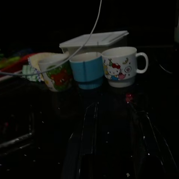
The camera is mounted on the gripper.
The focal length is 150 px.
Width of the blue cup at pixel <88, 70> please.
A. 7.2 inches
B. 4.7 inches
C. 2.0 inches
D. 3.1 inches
D. 3.1 inches

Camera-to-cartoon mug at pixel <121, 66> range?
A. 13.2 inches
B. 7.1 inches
A. 13.2 inches

